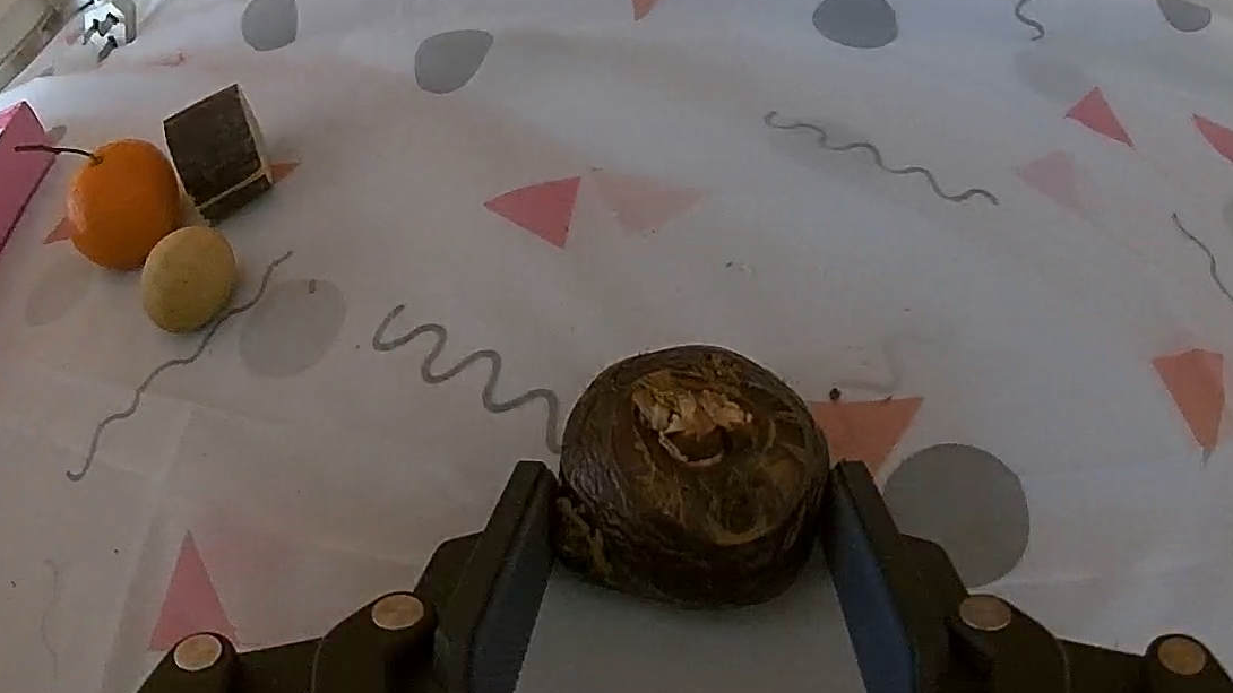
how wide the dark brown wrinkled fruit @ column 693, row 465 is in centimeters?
about 4.2 cm
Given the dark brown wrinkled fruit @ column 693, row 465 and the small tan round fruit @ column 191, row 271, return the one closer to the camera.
the dark brown wrinkled fruit
